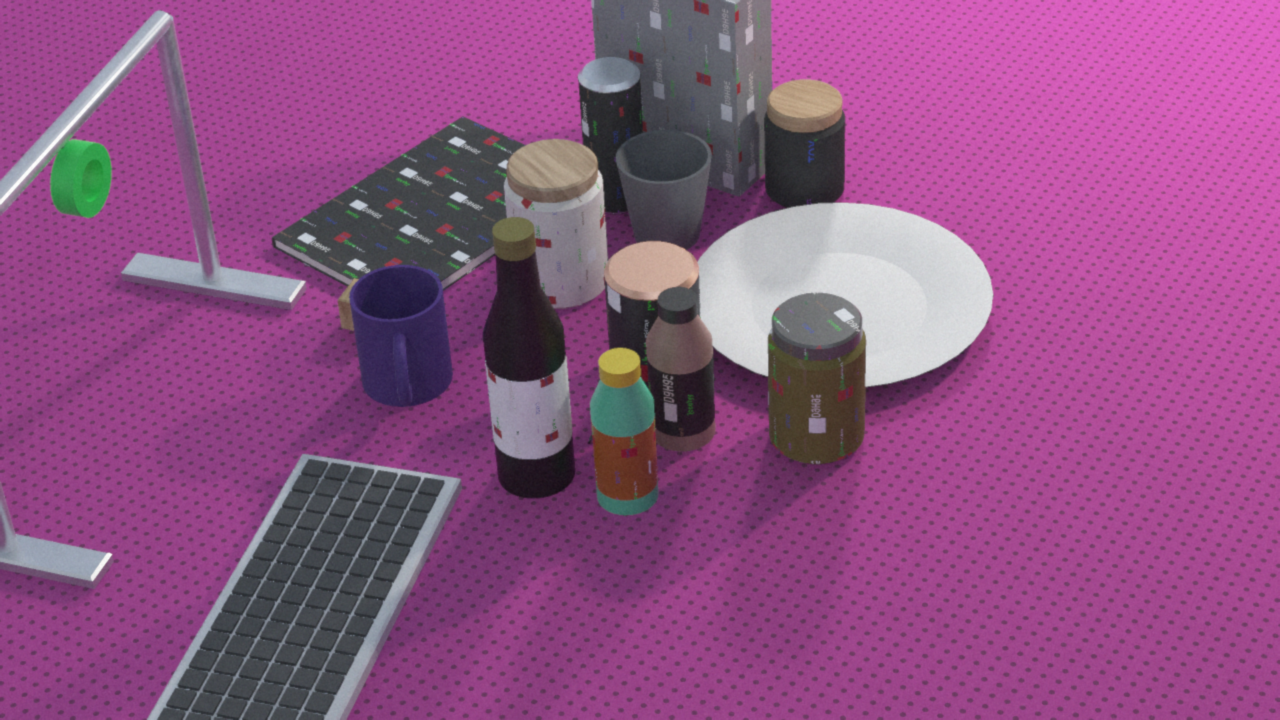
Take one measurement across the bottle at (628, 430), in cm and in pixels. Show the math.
Real size ~ 4.6 cm
Opposite edges: (592, 433), (654, 429)
Apparent size = sqrt((654 - 592)**2 + (433 - 429)**2) = 62 px
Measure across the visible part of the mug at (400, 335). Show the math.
Real size ~ 7.2 cm
Opposite edges: (356, 342), (447, 329)
Apparent size = sqrt((447 - 356)**2 + (342 - 329)**2) = 92 px
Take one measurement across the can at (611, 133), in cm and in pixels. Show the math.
Real size ~ 14.0 cm
Opposite edges: (608, 57), (616, 214)
Apparent size = sqrt((616 - 608)**2 + (214 - 57)**2) = 157 px
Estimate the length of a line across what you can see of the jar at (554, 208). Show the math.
Real size ~ 14.0 cm
Opposite edges: (550, 139), (561, 308)
Apparent size = sqrt((561 - 550)**2 + (308 - 139)**2) = 169 px
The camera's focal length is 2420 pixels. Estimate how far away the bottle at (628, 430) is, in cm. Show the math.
Distance from the camera = focal length * real size / apparent size = 2420 * 4.6 / 62 = 179.5 cm
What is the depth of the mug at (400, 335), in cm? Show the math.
Distance from the camera = focal length * real size / apparent size = 2420 * 7.2 / 92 = 189.4 cm
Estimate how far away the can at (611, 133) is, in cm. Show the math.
Distance from the camera = focal length * real size / apparent size = 2420 * 14.0 / 157 = 215.8 cm
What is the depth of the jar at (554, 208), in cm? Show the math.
Distance from the camera = focal length * real size / apparent size = 2420 * 14.0 / 169 = 200.5 cm
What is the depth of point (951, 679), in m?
1.678
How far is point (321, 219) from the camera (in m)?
2.122
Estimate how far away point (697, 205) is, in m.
2.054
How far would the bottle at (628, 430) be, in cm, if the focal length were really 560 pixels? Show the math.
Distance from the camera = focal length * real size / apparent size = 560 * 4.6 / 62 = 41.5 cm
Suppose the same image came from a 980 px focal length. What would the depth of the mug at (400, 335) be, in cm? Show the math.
Distance from the camera = focal length * real size / apparent size = 980 * 7.2 / 92 = 76.7 cm
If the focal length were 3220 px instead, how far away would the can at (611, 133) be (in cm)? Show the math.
Distance from the camera = focal length * real size / apparent size = 3220 * 14.0 / 157 = 287.1 cm
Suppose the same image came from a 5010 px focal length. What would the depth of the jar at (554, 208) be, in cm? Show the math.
Distance from the camera = focal length * real size / apparent size = 5010 * 14.0 / 169 = 415.0 cm
